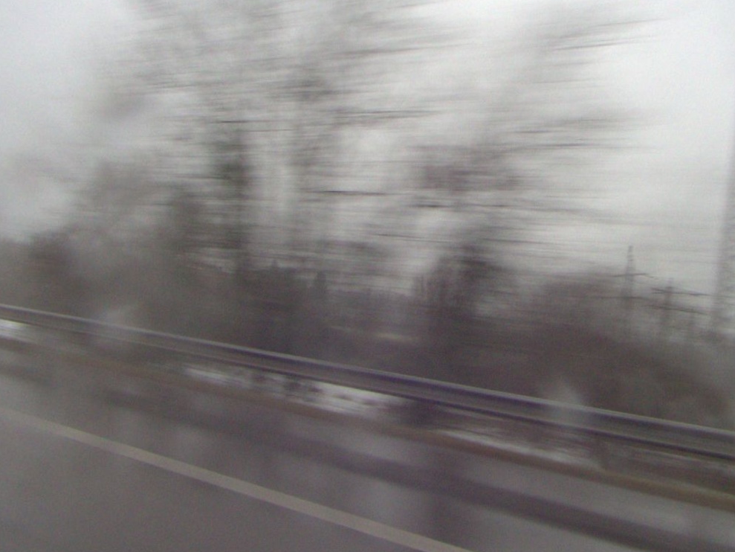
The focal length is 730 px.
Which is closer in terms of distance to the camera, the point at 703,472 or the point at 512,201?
the point at 703,472

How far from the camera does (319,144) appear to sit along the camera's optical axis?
19.6 meters

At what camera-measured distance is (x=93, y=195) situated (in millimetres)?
21030

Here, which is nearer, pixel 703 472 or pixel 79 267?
pixel 703 472

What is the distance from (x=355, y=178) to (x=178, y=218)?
15.9 feet

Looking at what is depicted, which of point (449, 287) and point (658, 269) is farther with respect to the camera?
point (449, 287)

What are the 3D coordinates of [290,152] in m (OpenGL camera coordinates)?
(-1.89, 2.98, -18.71)

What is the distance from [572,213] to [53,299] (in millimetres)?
13855

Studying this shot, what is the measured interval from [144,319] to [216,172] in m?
4.99

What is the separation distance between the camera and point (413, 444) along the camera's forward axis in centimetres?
934

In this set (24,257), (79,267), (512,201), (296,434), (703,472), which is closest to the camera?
(703,472)

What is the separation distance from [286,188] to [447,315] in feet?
20.2

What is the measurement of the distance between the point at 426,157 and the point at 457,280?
3965mm

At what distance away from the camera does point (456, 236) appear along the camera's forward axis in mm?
14764

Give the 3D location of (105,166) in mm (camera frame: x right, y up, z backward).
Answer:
(-6330, 2539, -18300)

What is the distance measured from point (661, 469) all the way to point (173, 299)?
1214 cm

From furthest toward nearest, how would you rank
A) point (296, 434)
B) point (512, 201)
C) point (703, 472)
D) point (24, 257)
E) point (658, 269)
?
point (24, 257) > point (296, 434) > point (512, 201) > point (658, 269) > point (703, 472)

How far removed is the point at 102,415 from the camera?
13884 mm

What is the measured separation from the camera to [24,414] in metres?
7.95

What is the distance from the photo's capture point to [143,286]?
1957 cm

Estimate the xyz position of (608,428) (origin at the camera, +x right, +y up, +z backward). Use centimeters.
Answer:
(288, -174, -853)

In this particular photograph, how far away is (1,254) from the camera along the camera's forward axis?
29.4 metres

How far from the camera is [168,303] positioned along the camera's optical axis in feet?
59.9
